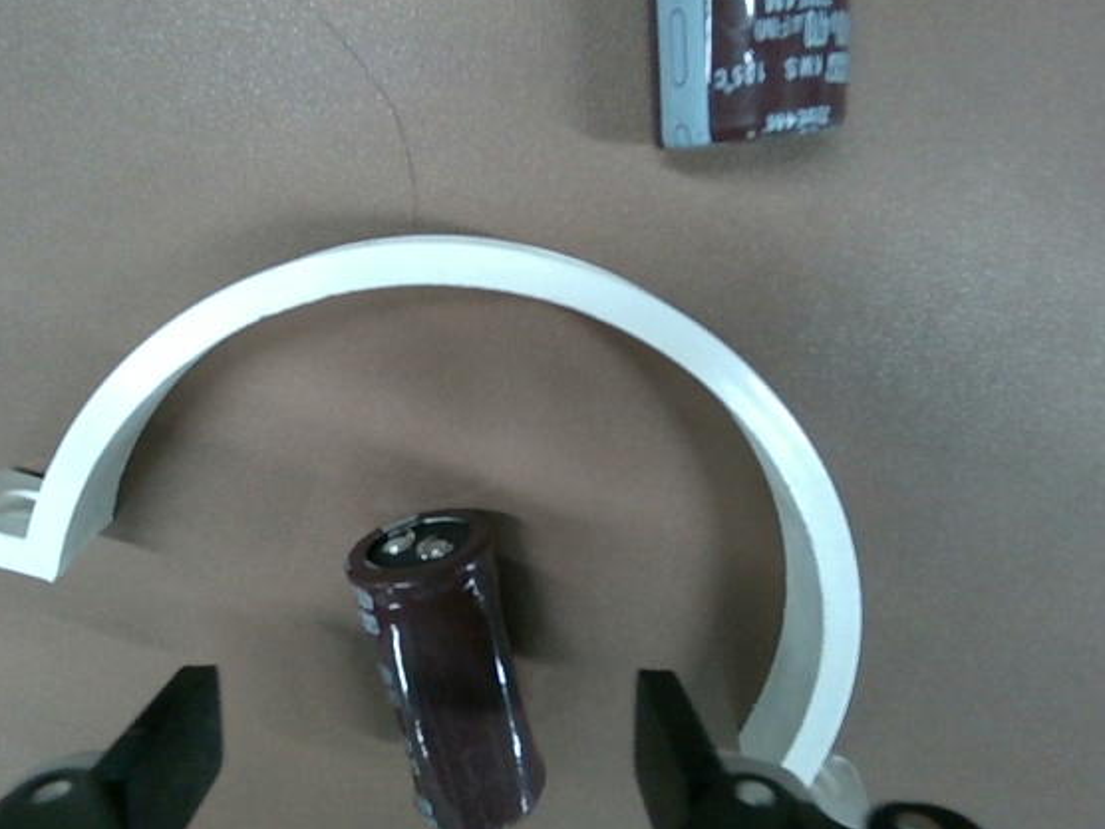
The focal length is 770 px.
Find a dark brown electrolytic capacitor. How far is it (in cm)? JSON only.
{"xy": [452, 666], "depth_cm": 14.7}
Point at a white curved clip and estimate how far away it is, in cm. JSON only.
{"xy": [432, 269], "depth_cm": 12.7}
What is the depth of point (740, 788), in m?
0.109
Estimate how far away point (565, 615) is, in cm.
17.1
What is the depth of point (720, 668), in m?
0.174
